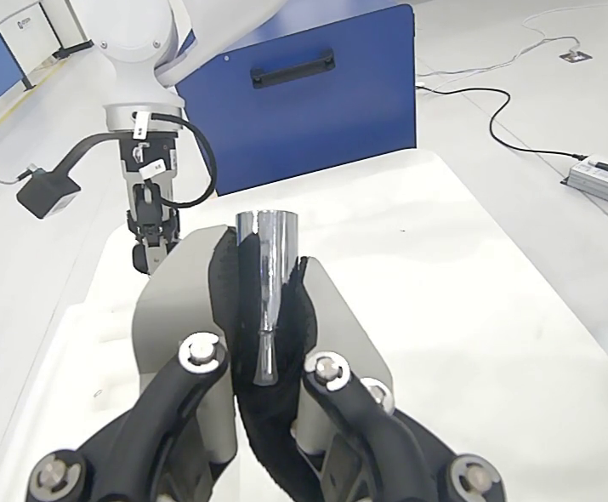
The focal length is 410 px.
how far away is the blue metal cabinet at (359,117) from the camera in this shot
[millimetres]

752 mm

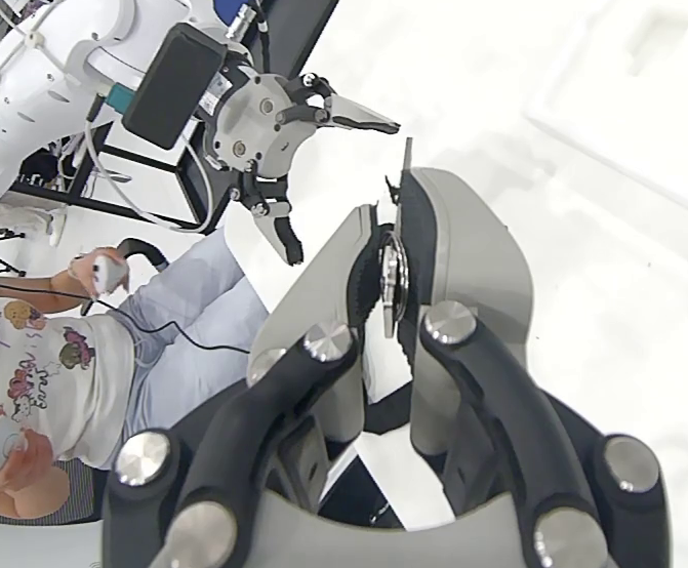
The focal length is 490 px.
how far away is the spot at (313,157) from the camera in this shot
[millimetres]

704 mm

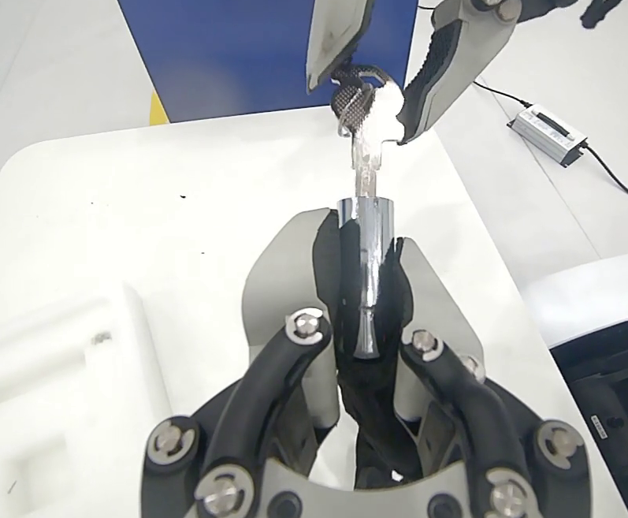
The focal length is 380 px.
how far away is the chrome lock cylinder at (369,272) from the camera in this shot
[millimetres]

114 mm

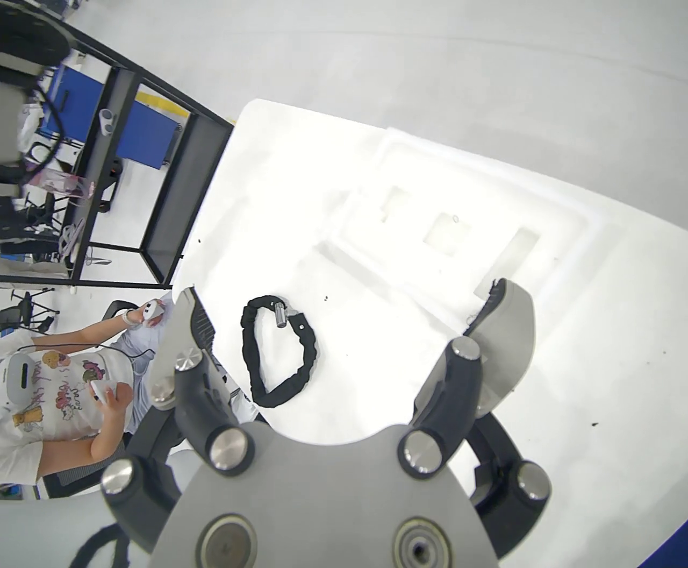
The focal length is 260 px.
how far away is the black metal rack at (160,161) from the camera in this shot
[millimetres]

1772 mm

